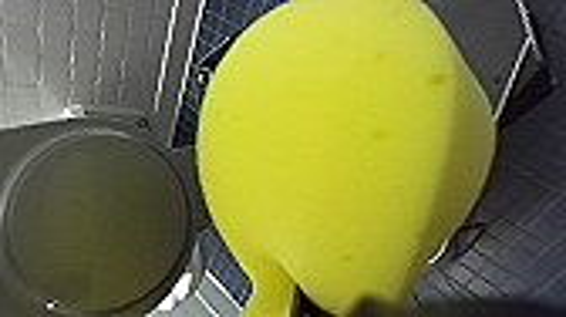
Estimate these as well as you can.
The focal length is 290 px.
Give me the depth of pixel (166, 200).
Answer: Approximately 20.3 cm
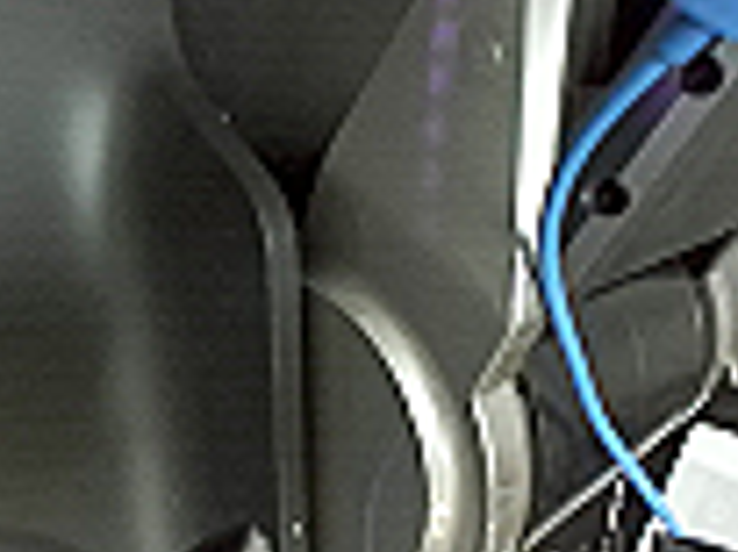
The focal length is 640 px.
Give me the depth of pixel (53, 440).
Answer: Approximately 17.1 cm
